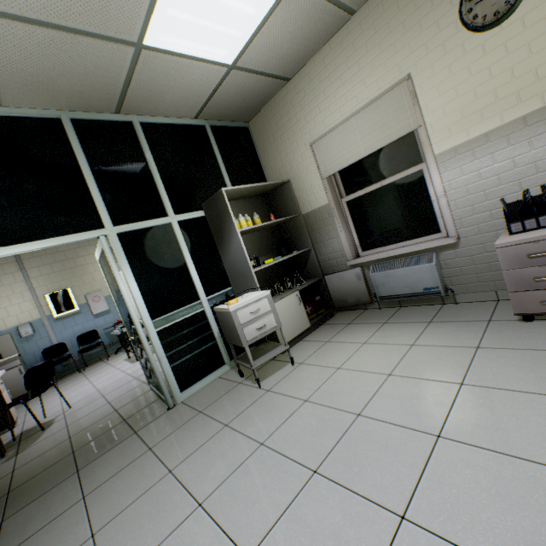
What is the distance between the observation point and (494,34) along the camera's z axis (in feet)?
7.36

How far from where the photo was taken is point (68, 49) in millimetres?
2166

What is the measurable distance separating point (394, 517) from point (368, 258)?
277 cm

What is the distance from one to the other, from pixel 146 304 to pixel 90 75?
222 cm

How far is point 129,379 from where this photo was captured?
15.3ft

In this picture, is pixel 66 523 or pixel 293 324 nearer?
pixel 66 523

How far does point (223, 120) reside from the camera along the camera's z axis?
4051 millimetres

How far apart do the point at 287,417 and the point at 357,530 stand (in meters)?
0.97

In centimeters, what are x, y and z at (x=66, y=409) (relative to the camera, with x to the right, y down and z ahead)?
(-321, 212, 423)

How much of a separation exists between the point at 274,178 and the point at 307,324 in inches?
93.1

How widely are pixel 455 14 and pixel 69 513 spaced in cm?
498

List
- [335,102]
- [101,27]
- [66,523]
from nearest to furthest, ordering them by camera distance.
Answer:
[66,523] < [101,27] < [335,102]

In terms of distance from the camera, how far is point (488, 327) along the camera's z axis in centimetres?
237

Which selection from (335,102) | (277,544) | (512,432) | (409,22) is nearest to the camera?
(277,544)

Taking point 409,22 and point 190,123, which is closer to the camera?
point 409,22

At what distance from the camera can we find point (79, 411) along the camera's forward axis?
155 inches

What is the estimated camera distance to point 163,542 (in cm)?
145

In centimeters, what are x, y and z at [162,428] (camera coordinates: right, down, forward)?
(-106, 150, 262)

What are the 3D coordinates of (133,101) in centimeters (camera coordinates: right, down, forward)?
(-152, -188, 298)

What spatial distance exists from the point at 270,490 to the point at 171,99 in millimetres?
3816

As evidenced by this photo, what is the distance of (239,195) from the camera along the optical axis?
375cm

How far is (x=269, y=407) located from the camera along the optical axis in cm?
234

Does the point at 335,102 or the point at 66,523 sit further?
the point at 335,102
